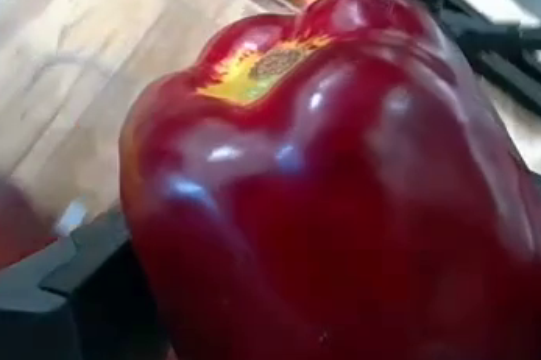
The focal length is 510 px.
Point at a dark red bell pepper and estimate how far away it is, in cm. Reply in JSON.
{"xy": [339, 184], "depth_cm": 6.2}
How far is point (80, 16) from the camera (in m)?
0.316
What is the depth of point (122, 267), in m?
0.070
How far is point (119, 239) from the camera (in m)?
0.073
